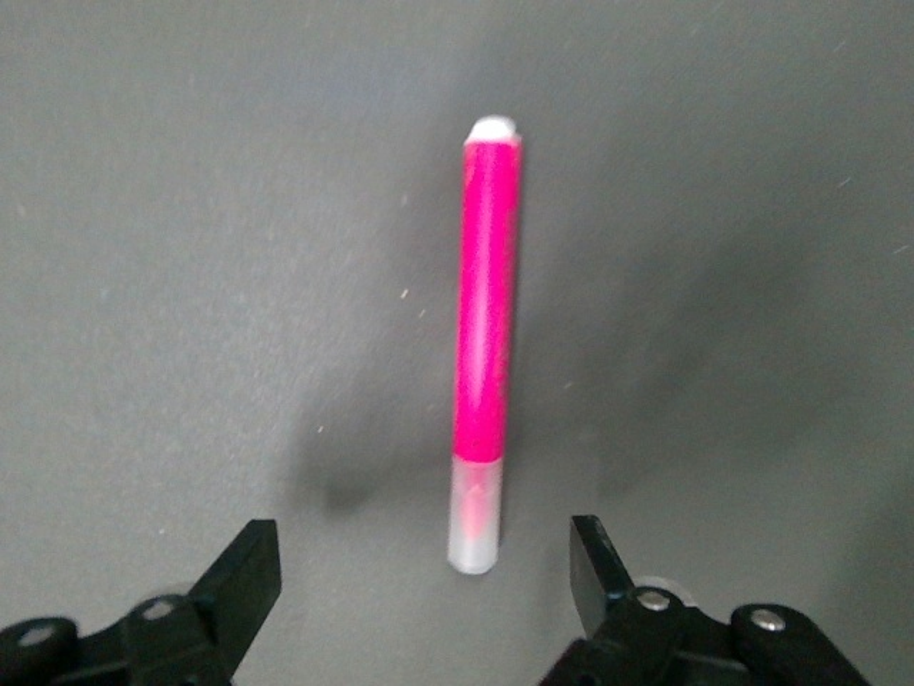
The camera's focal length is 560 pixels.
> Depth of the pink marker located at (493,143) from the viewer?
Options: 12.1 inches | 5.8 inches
5.8 inches
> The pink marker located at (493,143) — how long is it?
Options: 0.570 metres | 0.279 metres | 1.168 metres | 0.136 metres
0.136 metres
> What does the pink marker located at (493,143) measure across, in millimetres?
15 millimetres
